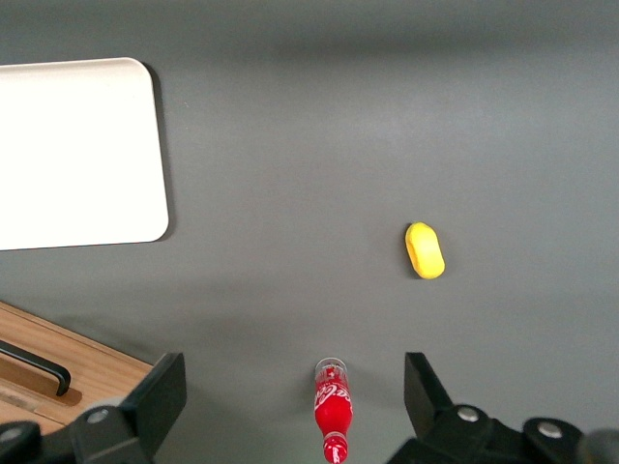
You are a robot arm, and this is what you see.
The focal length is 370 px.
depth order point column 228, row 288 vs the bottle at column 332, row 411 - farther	point column 228, row 288
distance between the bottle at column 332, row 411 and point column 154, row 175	0.420 m
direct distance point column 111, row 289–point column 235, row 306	0.196 m
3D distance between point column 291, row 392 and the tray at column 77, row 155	0.499 m
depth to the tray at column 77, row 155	0.550 m
